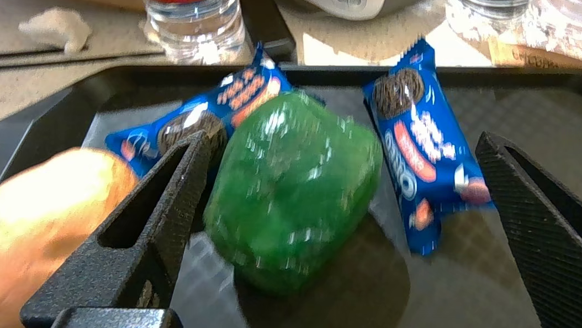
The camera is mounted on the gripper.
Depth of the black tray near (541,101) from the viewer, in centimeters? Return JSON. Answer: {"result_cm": 24.5}
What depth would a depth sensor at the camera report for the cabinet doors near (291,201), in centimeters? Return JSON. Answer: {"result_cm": null}
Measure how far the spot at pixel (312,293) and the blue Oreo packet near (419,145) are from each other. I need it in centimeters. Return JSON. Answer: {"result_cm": 9.6}
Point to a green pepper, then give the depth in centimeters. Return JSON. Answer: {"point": [292, 189], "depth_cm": 14.8}
